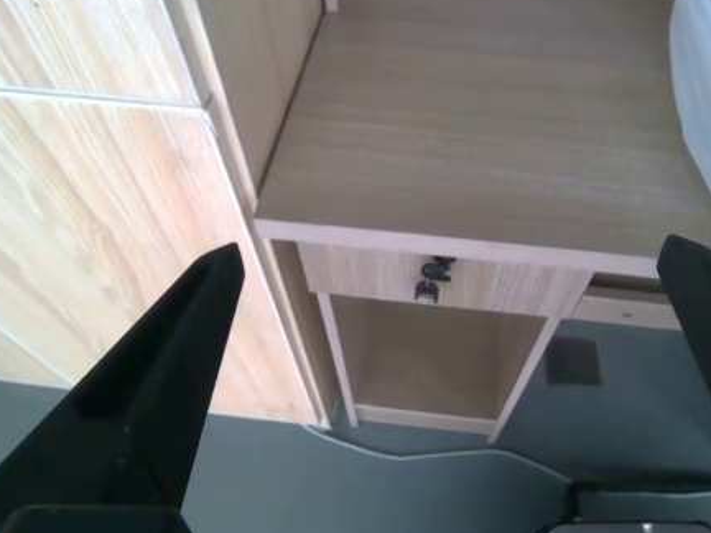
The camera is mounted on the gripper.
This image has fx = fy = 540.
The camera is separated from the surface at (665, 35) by 24.7 inches.
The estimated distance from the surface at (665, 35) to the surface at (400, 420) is 30.5 inches.
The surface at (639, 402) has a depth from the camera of 42.8 inches.
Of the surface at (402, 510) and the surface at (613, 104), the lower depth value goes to the surface at (613, 104).
